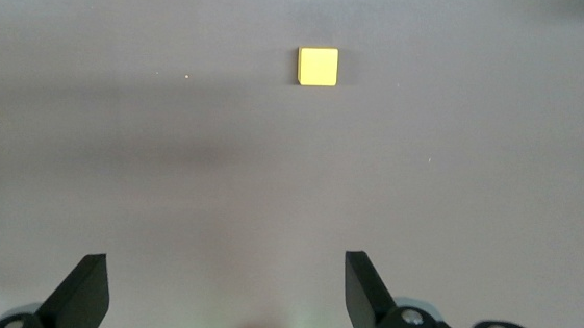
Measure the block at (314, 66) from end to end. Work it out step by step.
Actual size ≈ 5.6 cm
Edge pixels: (297, 66), (338, 66)
Size in pixels = 338 − 297 = 41 px
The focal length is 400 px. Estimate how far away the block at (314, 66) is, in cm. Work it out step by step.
Distance = focal length × actual size / size in pixels = 400 × 5.6 / 41 = 54.6 cm
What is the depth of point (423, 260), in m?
0.655
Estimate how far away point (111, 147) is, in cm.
63.5
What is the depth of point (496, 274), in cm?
65.5
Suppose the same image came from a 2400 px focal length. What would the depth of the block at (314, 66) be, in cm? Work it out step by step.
Distance = focal length × actual size / size in pixels = 2400 × 5.6 / 41 = 327.8 cm
